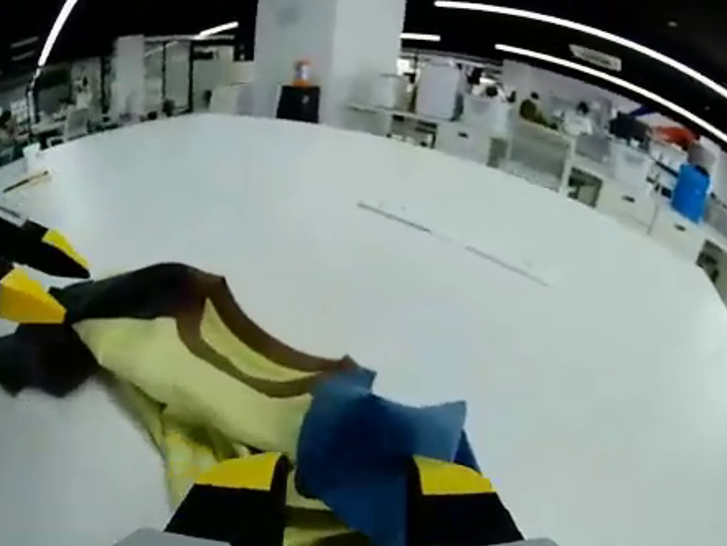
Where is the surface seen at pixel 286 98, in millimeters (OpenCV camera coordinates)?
(-568, -1350, 2403)

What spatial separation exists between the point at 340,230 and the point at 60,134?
170.40 inches

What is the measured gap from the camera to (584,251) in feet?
1.649

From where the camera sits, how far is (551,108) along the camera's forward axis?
4.843 meters

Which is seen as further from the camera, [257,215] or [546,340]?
[257,215]

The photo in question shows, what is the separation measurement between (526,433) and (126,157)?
94.1 centimetres

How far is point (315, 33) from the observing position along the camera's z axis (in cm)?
232.5

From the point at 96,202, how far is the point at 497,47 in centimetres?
636.5

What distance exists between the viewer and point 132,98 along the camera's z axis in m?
4.104

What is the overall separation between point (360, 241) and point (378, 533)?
0.325 m

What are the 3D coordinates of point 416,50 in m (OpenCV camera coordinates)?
(1.028, -4.066, 5.418)

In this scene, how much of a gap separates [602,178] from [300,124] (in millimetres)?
1732

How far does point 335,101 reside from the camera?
257.3 cm

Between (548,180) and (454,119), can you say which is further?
(454,119)

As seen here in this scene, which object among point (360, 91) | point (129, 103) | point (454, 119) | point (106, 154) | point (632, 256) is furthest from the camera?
point (129, 103)

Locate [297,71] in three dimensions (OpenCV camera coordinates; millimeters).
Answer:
(-494, -1620, 2437)

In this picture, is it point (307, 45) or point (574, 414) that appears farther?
point (307, 45)

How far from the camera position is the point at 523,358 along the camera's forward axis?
0.265m

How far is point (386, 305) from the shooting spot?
29.9 cm

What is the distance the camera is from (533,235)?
1.690 ft

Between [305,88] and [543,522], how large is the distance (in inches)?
109.04

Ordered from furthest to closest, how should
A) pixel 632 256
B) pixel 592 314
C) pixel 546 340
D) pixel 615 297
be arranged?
pixel 632 256
pixel 615 297
pixel 592 314
pixel 546 340

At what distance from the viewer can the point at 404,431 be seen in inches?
4.51
